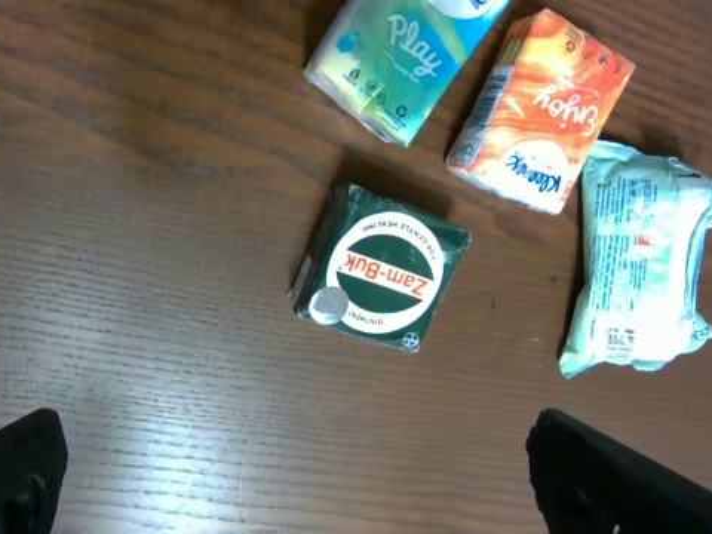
the orange pack at (558, 79) width, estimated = 53 mm
the orange pack at (558, 79) real-world length = 74 mm
range to the wipes pack at (653, 202) = 227 mm
